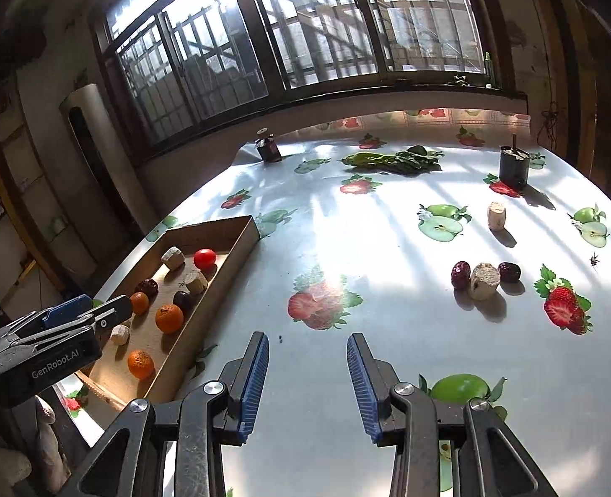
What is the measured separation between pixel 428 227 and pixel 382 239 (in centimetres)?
6.5

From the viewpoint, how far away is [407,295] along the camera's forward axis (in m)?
0.23

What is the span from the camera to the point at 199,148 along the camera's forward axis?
5.092ft

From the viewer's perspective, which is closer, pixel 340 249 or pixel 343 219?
pixel 340 249

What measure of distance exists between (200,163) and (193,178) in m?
0.15

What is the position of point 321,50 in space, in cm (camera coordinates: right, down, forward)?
(8.8, -111.8, 113.3)

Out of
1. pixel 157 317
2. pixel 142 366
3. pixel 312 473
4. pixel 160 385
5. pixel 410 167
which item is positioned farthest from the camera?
pixel 410 167

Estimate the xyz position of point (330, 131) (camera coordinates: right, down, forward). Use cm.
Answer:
(7.1, -34.5, 70.0)

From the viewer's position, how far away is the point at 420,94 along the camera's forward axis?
1.01 m

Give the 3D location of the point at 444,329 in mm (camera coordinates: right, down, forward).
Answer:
(119, 67, 189)

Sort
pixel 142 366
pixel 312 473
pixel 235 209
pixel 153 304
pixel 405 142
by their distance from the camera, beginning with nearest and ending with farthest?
1. pixel 312 473
2. pixel 142 366
3. pixel 153 304
4. pixel 235 209
5. pixel 405 142

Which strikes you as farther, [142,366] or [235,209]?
[235,209]

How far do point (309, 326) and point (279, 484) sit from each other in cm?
14.5

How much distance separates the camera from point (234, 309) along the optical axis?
276 millimetres

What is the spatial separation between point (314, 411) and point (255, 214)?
35.5 centimetres

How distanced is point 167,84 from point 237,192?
1656 mm

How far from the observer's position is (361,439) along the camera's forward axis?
0.14 meters

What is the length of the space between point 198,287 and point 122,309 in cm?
15.3

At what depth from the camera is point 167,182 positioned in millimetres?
1799

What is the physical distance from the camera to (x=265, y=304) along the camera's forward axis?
10.62 inches

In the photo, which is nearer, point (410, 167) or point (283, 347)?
point (283, 347)

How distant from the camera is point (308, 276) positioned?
289 mm

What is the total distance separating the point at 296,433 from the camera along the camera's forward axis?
15.3 cm
